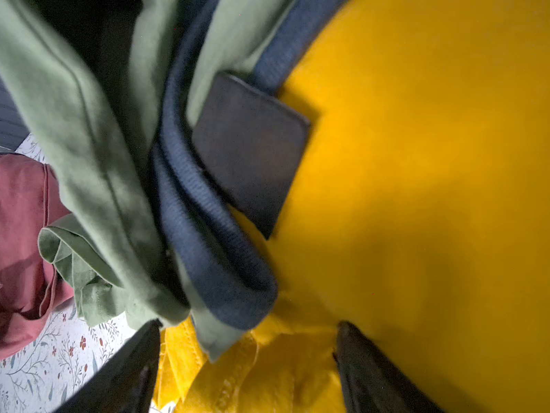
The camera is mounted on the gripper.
Question: How far is point (246, 299) from where the picture was taken, in mm?
Answer: 75

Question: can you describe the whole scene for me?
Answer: a close-up of a pile of fabric, with a big mustard-yellow piece filling the right side and sage green and navy cloth draped over the left, next to a small dark flat patch. a maroon cloth sits at the left edge on a white surface with a floral print. two dark gripper fingers poke in from the bottom.

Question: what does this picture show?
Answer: a gripper's dark fingers up close to a jumble of yellow, green and navy fabric, with a maroon cloth off to the left.

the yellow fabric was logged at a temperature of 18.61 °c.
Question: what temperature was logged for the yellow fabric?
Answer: it was logged at 18.61 °c.

Question: Length of the straight line joining point (22, 161) and the point at (13, 229), in mm?
Answer: 100

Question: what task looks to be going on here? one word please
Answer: laundry

Question: What depth does the camera see point (352, 122) at, in mm?
Answer: 63

Question: Tell me how far into the scene the point at (13, 229) sits, measured from the camera. Answer in mm.
Answer: 289

